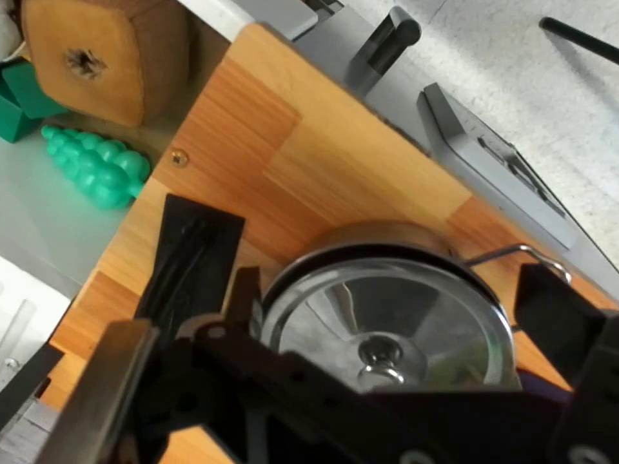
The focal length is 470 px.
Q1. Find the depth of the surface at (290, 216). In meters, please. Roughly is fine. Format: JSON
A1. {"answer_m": 0.20}

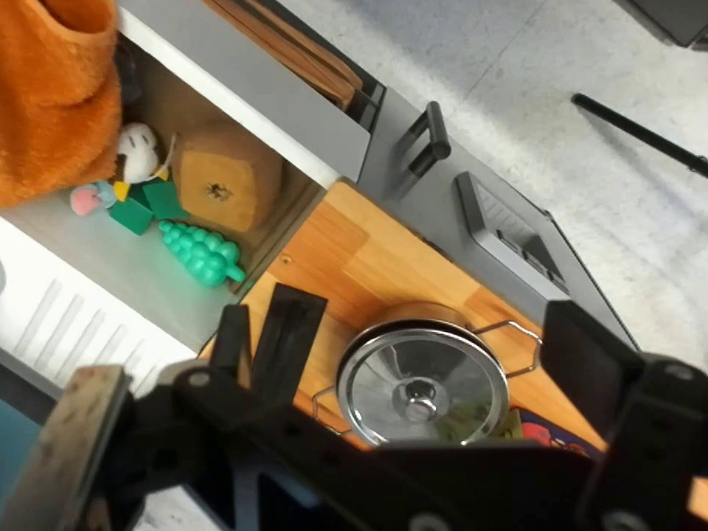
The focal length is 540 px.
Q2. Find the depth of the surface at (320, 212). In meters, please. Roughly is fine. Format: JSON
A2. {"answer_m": 0.32}

